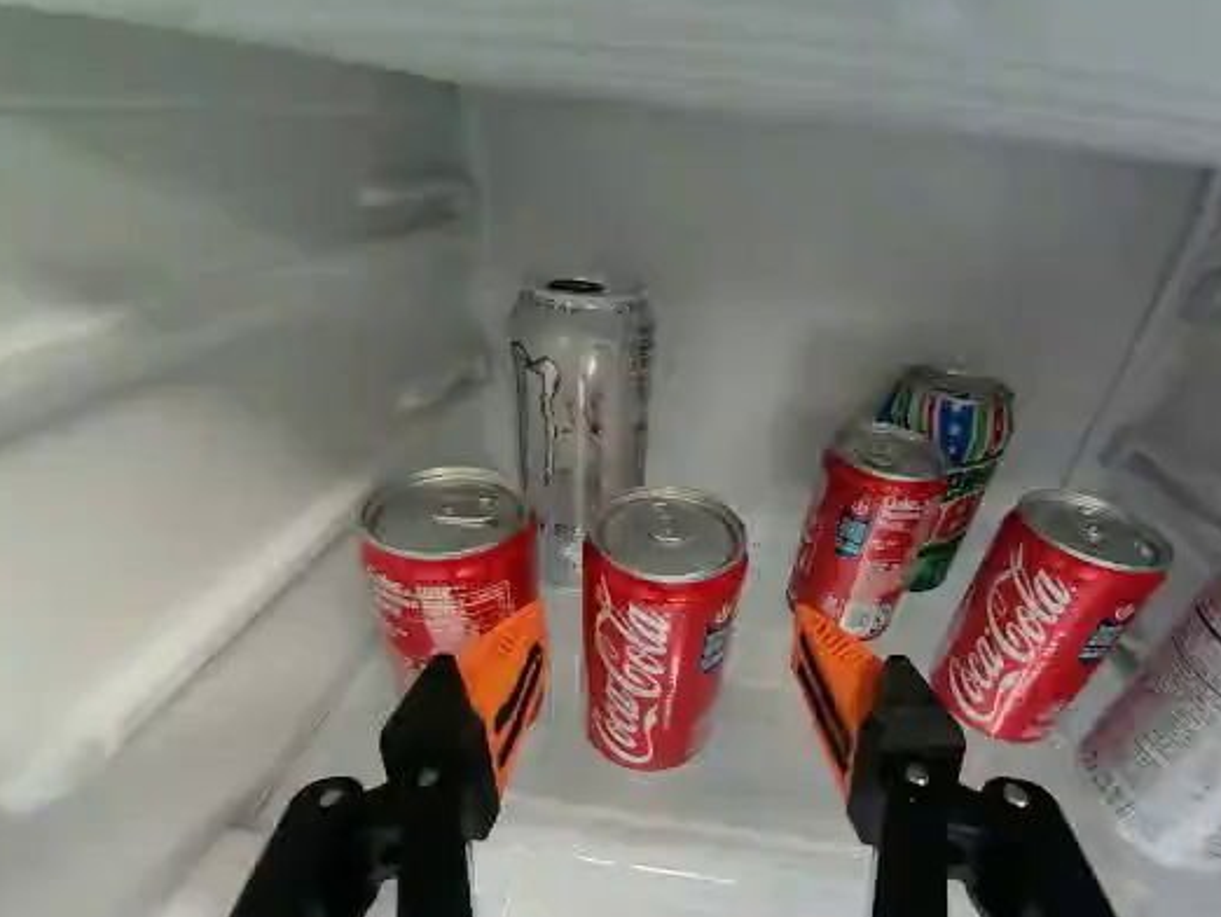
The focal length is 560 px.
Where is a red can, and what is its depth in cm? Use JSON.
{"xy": [653, 688], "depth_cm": 19.4}
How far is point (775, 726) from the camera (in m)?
0.253
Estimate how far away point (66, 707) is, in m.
0.133
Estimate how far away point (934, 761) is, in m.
0.122
